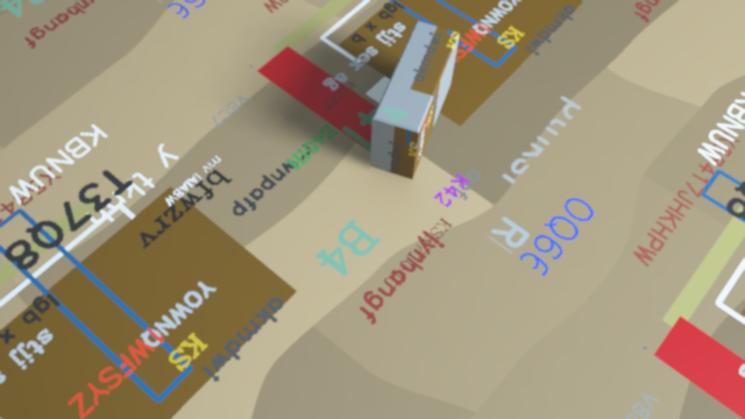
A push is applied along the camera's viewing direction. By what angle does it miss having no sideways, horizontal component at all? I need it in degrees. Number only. 30
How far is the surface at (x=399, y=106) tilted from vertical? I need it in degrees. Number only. 90
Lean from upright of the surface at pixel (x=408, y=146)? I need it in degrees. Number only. 0
